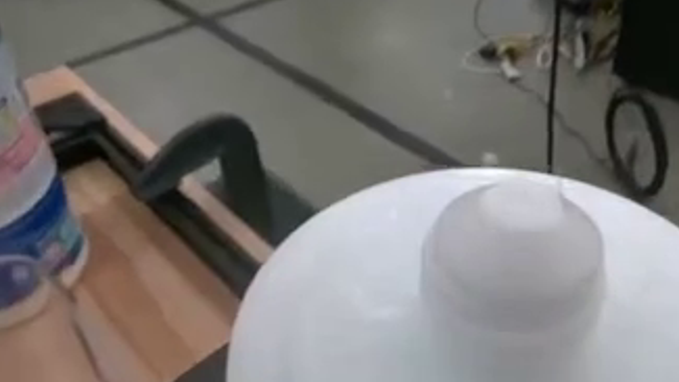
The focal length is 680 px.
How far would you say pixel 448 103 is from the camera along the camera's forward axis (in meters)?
2.21

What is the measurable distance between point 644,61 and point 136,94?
171.0cm

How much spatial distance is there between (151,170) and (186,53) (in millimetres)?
2285

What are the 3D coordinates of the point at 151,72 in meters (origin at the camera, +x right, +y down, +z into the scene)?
(-0.683, -0.435, 2.556)

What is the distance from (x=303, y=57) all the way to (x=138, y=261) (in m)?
2.17

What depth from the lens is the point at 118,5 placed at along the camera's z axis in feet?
10.13

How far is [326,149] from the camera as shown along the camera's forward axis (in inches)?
81.20

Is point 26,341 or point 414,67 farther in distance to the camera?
point 414,67

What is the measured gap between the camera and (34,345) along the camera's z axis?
40.3 cm

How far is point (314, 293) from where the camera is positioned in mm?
60

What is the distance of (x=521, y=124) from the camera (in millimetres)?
2079

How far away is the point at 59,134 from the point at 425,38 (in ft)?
7.15

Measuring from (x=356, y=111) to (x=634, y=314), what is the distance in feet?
7.14

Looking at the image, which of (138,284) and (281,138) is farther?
(281,138)

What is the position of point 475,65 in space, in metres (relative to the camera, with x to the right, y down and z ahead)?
(0.489, -0.447, 2.406)

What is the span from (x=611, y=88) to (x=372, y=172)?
2.929 ft

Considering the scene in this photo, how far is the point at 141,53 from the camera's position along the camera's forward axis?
2689 millimetres

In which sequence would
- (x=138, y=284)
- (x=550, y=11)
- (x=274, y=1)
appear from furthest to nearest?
(x=274, y=1) > (x=550, y=11) > (x=138, y=284)

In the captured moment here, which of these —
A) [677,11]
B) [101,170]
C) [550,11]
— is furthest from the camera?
[550,11]

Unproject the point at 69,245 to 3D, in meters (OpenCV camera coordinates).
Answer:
(-0.168, 0.034, 0.437)

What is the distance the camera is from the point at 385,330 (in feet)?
0.18

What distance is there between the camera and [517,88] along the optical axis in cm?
225.1

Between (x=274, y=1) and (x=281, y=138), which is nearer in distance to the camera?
(x=281, y=138)
